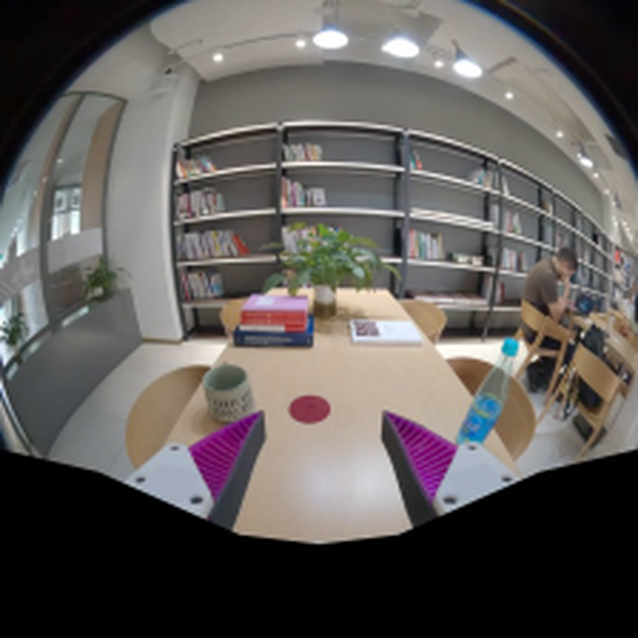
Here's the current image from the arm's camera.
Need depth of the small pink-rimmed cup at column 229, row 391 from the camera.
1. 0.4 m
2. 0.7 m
1
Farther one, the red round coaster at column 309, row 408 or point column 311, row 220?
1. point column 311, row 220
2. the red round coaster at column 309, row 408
1
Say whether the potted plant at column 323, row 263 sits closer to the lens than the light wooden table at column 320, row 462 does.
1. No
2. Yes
1
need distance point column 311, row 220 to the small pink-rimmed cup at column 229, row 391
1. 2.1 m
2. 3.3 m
1
